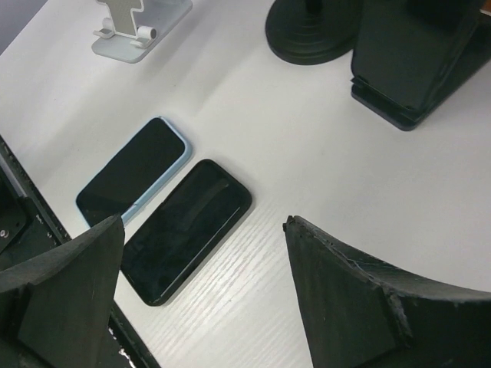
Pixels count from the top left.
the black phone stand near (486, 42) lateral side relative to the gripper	right
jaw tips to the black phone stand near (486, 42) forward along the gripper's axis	19.6 cm
